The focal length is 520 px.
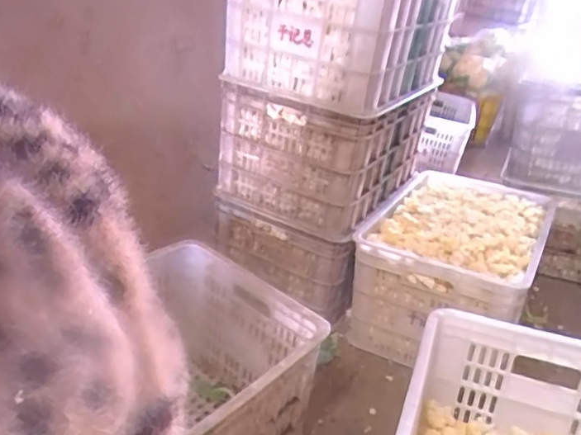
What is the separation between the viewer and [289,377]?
31.16 inches

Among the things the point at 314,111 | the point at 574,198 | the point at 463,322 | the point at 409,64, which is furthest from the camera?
the point at 574,198

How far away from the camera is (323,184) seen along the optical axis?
110.1cm

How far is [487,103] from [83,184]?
236.9 cm

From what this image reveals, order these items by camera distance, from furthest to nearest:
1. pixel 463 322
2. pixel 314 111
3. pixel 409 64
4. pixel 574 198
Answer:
pixel 574 198 > pixel 409 64 > pixel 314 111 > pixel 463 322

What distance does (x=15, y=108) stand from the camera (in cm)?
17.6

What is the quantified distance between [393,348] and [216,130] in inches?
25.65

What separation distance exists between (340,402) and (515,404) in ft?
1.232

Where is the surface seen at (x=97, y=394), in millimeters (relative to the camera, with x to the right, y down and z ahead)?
(-43, 40, 117)

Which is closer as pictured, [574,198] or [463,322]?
[463,322]

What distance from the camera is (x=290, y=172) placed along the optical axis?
113.5cm

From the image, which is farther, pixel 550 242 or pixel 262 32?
pixel 550 242

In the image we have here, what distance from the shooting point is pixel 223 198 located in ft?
4.185

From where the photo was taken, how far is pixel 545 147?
1.276m

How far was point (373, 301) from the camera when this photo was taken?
3.804 feet

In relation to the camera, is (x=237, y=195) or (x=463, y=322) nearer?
(x=463, y=322)

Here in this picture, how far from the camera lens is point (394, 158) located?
1.245 metres

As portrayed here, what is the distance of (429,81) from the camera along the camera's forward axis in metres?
1.241

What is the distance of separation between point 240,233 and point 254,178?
161 millimetres

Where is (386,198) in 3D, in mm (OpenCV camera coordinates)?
(242, -48, 1309)

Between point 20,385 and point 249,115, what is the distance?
1.064 metres

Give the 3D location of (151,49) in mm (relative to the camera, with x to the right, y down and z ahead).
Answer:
(-356, -433, 1336)

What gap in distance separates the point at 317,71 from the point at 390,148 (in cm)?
28.1
